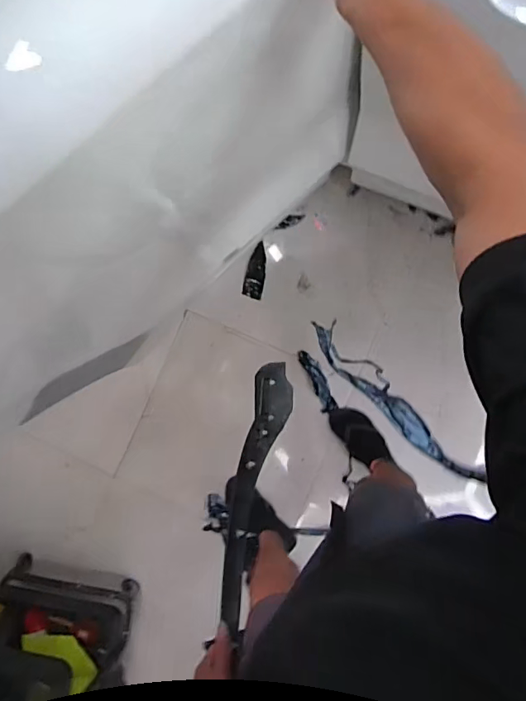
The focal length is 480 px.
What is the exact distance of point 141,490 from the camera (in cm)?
164.6

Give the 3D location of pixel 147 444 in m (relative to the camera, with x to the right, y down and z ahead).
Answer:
(-0.398, 0.323, 1.644)

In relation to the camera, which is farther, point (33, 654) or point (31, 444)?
point (31, 444)

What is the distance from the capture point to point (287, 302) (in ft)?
5.151

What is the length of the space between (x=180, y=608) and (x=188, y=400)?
69.7cm

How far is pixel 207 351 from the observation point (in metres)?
1.614

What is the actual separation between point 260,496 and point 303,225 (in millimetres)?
886

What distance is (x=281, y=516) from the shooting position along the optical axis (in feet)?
4.962

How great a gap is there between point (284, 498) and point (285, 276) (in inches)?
28.23

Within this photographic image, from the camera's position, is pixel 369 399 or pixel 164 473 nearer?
pixel 369 399

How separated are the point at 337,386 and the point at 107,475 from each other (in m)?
0.849

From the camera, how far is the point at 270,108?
744 millimetres

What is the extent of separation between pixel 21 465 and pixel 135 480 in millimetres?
391

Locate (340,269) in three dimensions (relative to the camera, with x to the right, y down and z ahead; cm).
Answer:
(25.3, -26.4, 156.1)

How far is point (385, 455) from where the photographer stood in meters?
1.448

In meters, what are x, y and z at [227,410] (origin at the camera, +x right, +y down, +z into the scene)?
(-0.121, 0.207, 1.647)

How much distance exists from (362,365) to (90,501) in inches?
41.16

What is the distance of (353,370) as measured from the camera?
151.8 cm

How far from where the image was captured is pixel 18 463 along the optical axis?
1639 millimetres

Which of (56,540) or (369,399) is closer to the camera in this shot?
(369,399)

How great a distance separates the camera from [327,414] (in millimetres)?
1497
